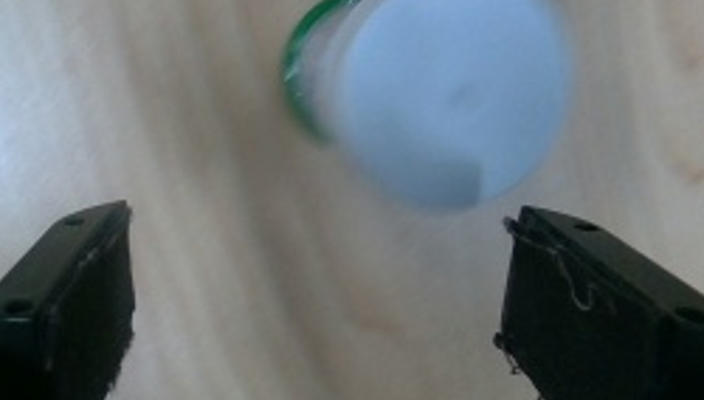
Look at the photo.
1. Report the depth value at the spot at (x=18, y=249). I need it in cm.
14.2 centimeters.
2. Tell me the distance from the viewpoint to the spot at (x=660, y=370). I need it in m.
0.073 meters.
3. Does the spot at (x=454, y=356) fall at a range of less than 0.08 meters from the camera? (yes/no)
No.
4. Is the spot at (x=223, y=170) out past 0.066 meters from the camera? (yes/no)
Yes.
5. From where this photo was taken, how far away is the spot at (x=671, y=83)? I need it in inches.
7.2 inches.
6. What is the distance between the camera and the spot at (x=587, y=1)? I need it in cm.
16.8 centimeters.
